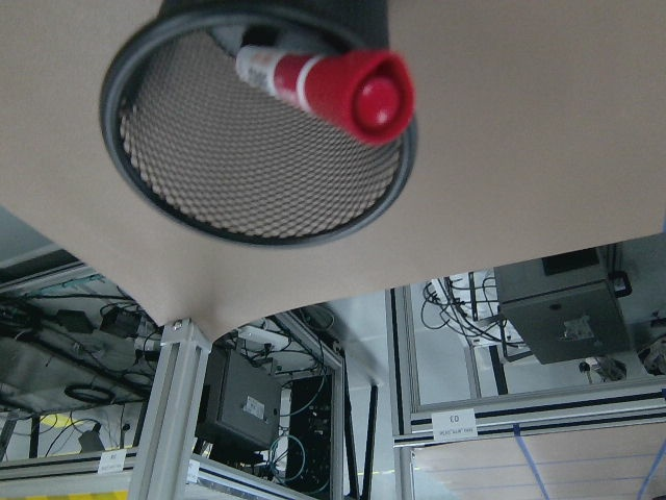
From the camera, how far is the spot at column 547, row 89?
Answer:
24.3 centimeters
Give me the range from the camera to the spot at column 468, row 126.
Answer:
26.4 centimeters
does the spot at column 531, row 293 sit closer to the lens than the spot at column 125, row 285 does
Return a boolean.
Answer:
false
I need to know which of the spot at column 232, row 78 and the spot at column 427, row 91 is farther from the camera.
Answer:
the spot at column 427, row 91
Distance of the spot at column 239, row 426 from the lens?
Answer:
199.9 centimeters
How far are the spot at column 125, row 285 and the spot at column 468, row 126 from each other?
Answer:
29.4 centimeters
